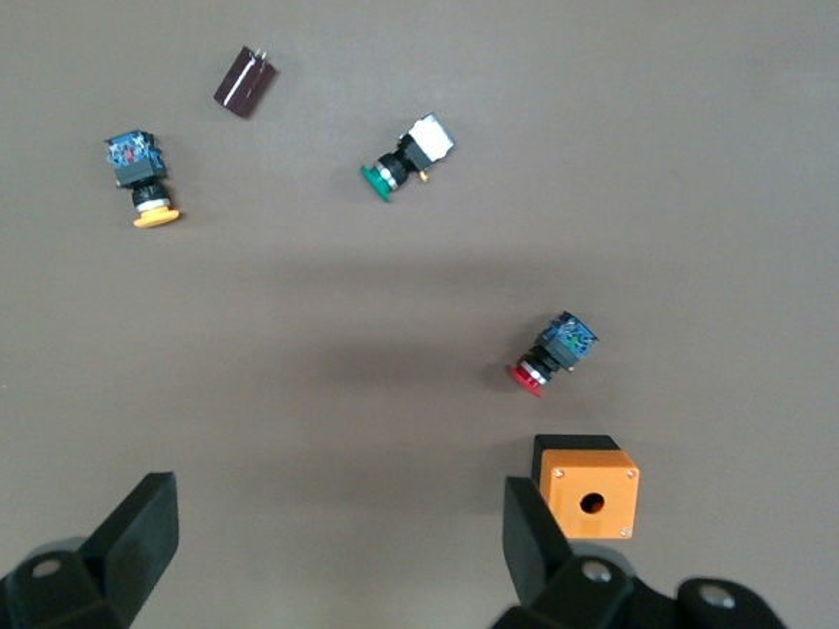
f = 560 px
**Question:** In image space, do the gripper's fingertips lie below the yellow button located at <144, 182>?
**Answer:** yes

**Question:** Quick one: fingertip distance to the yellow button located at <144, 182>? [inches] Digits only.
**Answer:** 15.7

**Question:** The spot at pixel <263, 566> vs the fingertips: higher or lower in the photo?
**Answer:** lower

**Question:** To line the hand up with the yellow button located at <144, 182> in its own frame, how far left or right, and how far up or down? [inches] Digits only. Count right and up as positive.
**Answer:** -7.5, 4.4

